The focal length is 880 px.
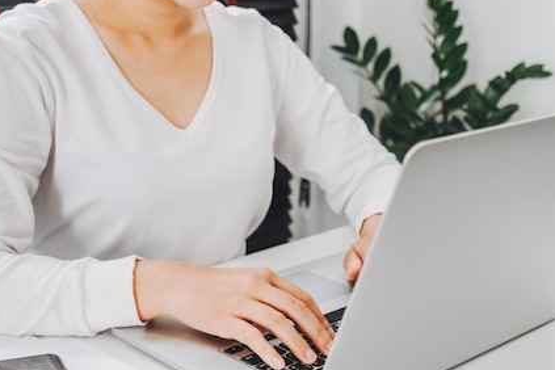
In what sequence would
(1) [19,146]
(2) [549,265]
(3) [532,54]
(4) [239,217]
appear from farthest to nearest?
(3) [532,54] > (4) [239,217] > (1) [19,146] > (2) [549,265]

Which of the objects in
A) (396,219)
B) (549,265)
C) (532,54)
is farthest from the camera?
(532,54)

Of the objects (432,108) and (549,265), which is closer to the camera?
(549,265)

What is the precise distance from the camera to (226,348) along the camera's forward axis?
0.88 metres

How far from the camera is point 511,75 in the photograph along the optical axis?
7.16 ft

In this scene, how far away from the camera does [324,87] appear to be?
1.46m

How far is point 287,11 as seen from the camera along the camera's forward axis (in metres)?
2.34

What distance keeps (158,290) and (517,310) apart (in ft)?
1.22

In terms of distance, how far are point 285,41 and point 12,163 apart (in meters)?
0.55

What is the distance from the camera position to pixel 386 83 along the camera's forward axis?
2.32 metres

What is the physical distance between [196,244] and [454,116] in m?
1.23

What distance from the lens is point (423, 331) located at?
76 cm

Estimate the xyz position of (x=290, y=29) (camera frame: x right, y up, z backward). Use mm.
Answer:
(35, 413, -2350)

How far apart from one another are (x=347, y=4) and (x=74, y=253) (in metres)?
1.35

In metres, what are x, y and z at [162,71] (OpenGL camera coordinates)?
(-0.16, 0.16, -1.26)

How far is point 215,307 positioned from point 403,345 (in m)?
0.22

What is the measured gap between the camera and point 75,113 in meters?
1.15

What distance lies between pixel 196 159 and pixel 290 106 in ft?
0.89

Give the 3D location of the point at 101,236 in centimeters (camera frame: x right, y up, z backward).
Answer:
(-24, -7, -119)

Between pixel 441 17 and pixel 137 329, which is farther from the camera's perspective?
pixel 441 17

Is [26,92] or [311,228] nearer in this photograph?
[26,92]

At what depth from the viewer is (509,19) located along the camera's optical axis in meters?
2.31

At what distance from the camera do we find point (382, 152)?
4.70 feet
